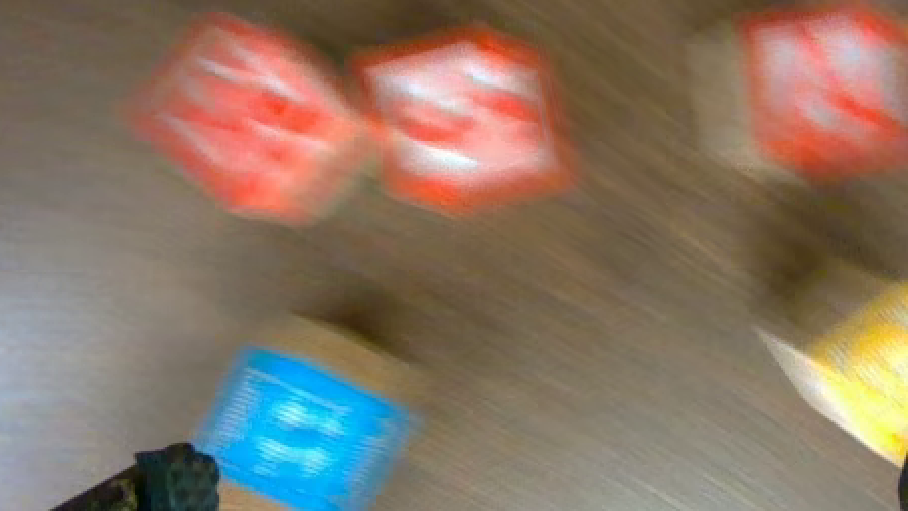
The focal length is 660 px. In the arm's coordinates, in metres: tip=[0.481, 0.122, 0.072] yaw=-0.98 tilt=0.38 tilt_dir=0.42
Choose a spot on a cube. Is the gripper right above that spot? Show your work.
Cube: at (244, 113)
Spot straight below the gripper: (514, 347)
Gap right in the picture ≈ -0.058 m
Gap up in the picture ≈ 0.057 m
Picture right, in the arm's axes = (cos(yaw), sin(yaw)) = (cos(-0.98), sin(-0.98)) = (0.557, -0.830)
Picture up, in the arm's axes = (-sin(yaw), cos(yaw)) = (0.830, 0.557)
Move = gap right × picture right + gap up × picture up = -0.058 × (0.557, -0.830) + 0.057 × (0.830, 0.557) = (0.015, 0.080) m
Goal = tip + move = (0.481, 0.122) + (0.015, 0.080) = (0.496, 0.202) m
Length of the move = √(0.015² + 0.080²) = 0.081 m
Lined up (within 0.02 m)? 0.081 ≥ 0.02, so no
